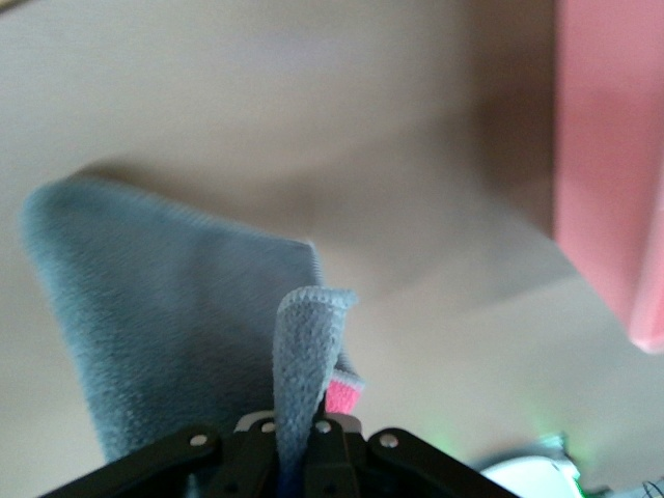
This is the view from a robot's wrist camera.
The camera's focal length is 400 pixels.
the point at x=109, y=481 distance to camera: 9 cm.
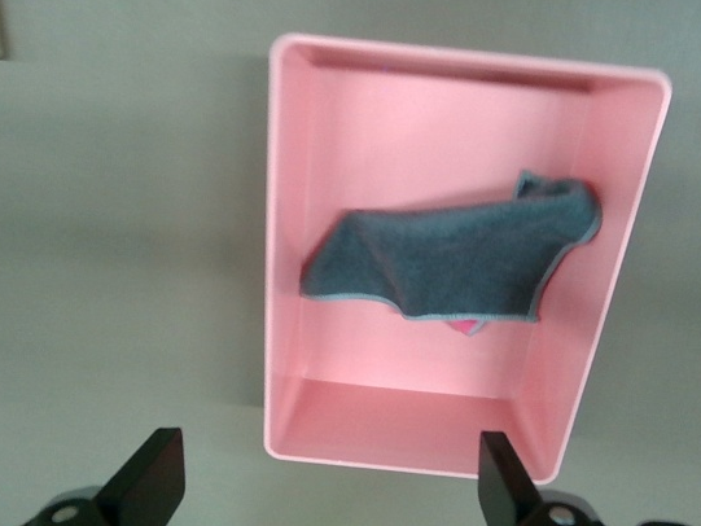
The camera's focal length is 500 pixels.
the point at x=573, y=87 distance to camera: 38 cm.
